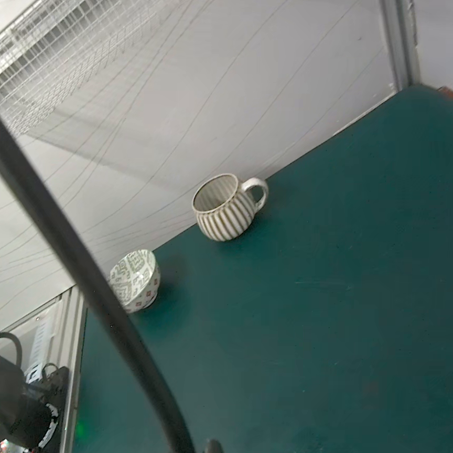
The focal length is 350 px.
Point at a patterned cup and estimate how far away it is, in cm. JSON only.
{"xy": [224, 208], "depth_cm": 57.9}
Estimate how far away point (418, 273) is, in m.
0.419
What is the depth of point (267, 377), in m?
0.439
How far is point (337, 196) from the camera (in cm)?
56.5
